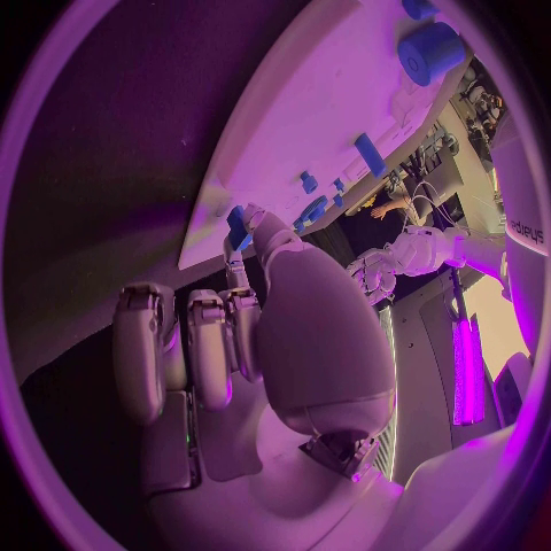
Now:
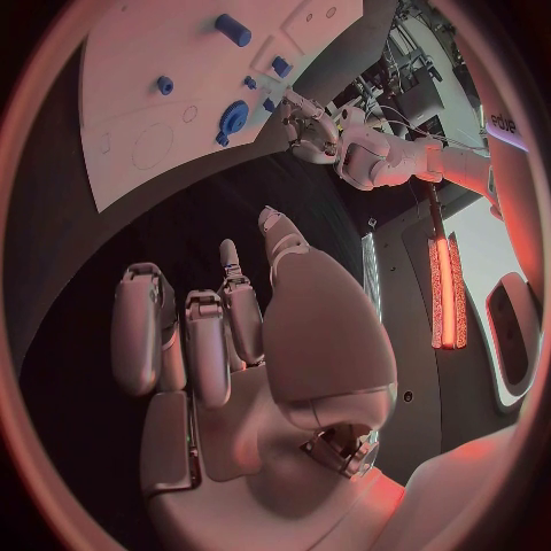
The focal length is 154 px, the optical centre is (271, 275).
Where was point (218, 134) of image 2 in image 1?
[296, 220]
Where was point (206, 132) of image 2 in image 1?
[290, 217]
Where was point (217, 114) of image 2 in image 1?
[305, 203]
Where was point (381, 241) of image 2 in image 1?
[399, 316]
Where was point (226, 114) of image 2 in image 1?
[312, 205]
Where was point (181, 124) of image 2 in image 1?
[282, 209]
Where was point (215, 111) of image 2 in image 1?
[305, 202]
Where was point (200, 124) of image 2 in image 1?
[291, 210]
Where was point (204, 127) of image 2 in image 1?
[292, 213]
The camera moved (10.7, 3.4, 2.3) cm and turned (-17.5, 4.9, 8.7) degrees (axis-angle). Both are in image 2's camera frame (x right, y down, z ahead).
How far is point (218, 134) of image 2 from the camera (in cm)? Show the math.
Match in image 1: (296, 220)
Lens distortion: too large to triangulate
Depth ≈ 23.8 cm
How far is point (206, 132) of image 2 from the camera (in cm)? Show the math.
Match in image 1: (290, 217)
Lens distortion: too large to triangulate
Depth ≈ 20.9 cm
